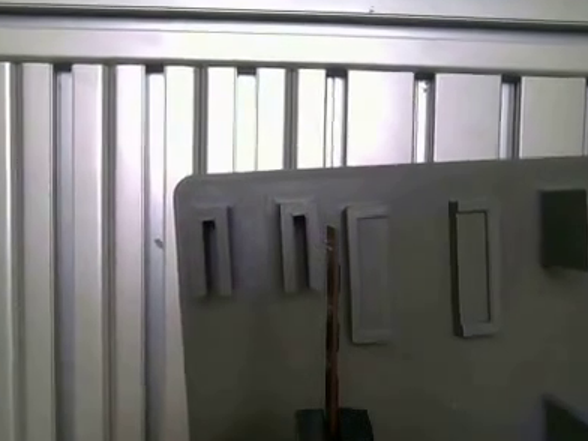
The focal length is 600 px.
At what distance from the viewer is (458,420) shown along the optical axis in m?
0.262

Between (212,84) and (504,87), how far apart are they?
0.431ft

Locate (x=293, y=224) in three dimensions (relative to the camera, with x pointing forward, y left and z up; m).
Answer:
(0.235, 0.000, -0.002)

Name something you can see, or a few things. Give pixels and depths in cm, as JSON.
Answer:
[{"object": "grey fixture plate", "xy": [474, 377], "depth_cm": 26.2}]

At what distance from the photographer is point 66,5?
253 millimetres

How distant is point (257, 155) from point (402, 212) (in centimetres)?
6.8

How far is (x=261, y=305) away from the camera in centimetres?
25.4

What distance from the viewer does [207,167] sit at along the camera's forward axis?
0.851ft

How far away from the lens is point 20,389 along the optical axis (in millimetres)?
255

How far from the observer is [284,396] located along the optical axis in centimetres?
25.6

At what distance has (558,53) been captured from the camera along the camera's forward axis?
0.270 meters

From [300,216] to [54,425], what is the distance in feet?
0.472

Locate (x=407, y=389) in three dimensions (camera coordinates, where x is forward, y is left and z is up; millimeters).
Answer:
(260, -50, -75)

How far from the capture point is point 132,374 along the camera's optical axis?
25.9cm

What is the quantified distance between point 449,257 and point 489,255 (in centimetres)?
1.7
